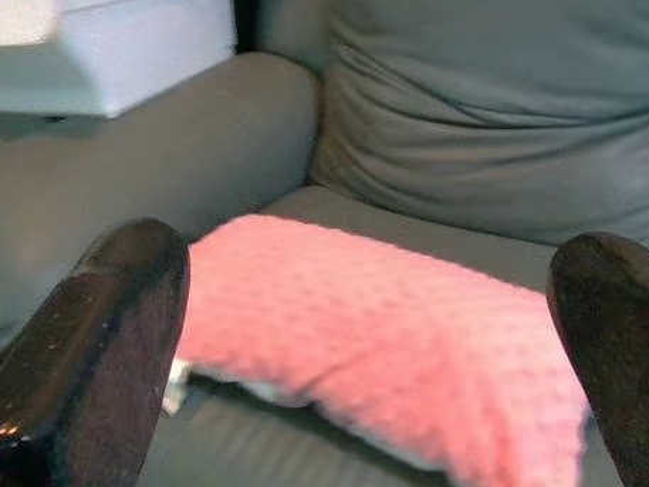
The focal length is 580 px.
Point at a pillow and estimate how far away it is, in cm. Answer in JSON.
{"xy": [435, 359], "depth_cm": 45.9}
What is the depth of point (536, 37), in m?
0.722
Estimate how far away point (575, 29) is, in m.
0.704
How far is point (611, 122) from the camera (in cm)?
74.4
